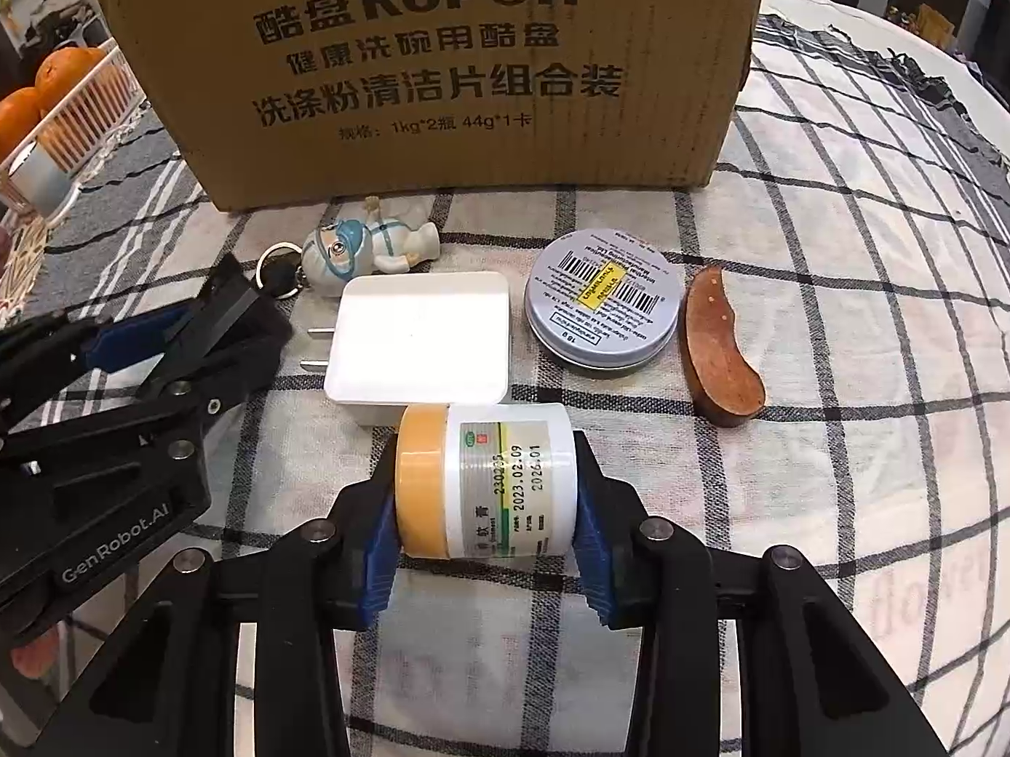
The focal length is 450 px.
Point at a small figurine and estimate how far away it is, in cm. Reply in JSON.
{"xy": [351, 248], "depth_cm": 15.0}
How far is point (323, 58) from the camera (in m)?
0.12
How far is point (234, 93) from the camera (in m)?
0.13
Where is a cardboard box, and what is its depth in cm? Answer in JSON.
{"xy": [362, 11], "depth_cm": 10.9}
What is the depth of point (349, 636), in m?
0.11
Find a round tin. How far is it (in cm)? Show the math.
Pixel: (601, 300)
Opposite edges: (527, 283), (677, 315)
Size in pixels = √((677 - 527)² + (315 - 283)²) = 153 px
Actual size ≈ 4.8 cm
Distance from the camera = focal length × actual size / size in pixels = 450 × 4.8 / 153 = 14.1 cm
